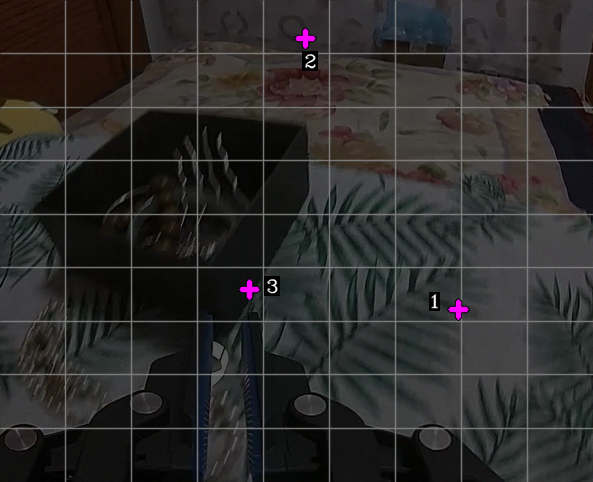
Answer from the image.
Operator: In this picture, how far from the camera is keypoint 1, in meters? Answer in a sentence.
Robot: Seen from the camera, keypoint 1 lies at a depth of 0.212m.
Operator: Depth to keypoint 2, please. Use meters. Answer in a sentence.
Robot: The image puts keypoint 2 at a depth of 1.925m.
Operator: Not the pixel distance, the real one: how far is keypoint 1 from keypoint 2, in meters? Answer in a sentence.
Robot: Keypoint 2 lies at a distance from keypoint 1 of about 2.031m.
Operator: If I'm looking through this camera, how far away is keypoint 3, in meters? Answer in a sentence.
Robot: Measured from the camera, keypoint 3 is 0.216m away.
